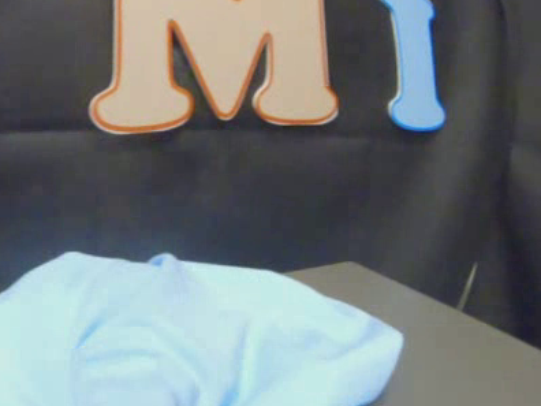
Which is the far one, the point at (405, 89) or the point at (212, 224)? Tell me briefly.
The point at (405, 89) is the farther one.

Is it more than 1000 mm from the camera to the point at (275, 182)?
No

Next, the distance between the point at (353, 178) and the point at (405, 89). Tell me briefly.
Approximately 197 mm.

Estimate the distance between the camera and the point at (353, 178). Tell me briefly.
I'd say 647 mm.

What's the camera depth reading for the point at (422, 23)? Tell me briefly.
Somewhere near 681 mm.

